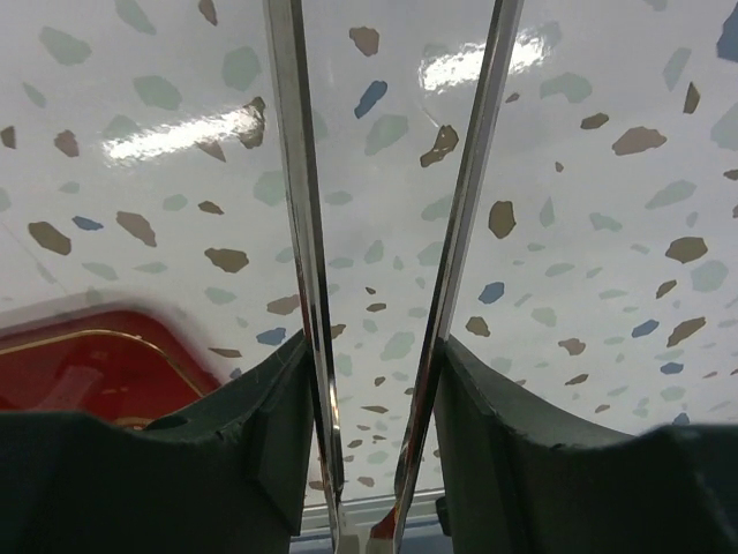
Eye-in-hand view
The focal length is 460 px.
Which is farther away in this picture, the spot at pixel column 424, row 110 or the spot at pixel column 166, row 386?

the spot at pixel column 166, row 386

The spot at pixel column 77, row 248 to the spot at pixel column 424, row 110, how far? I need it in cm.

16.6 centimeters

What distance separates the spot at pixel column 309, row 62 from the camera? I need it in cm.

15.8 centimeters

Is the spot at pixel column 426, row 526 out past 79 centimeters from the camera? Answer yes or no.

no

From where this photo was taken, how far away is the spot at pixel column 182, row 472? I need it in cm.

4.8 centimeters

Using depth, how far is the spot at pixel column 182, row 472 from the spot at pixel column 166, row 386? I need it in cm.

25.2 centimeters

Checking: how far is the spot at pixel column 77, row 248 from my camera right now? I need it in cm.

20.5 centimeters

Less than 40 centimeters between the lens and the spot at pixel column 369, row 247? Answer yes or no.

yes

